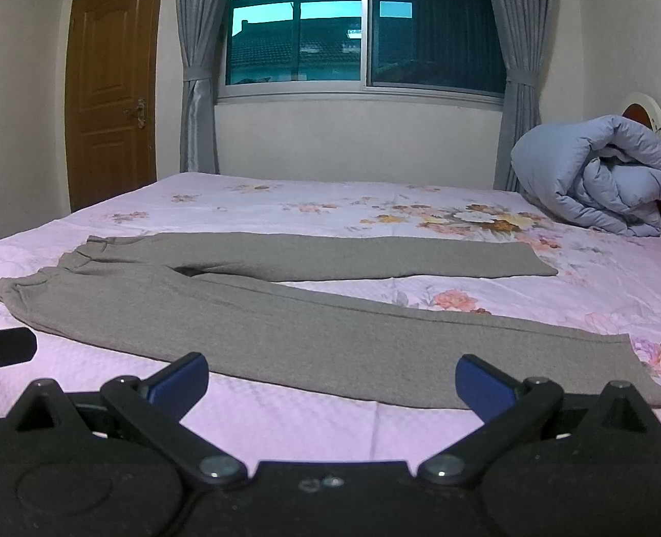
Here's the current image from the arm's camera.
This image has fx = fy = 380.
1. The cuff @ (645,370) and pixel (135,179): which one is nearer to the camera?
It's the cuff @ (645,370).
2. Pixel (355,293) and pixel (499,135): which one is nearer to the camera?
It's pixel (355,293).
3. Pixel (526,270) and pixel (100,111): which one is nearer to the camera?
It's pixel (526,270).
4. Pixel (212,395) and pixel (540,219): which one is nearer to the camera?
It's pixel (212,395).
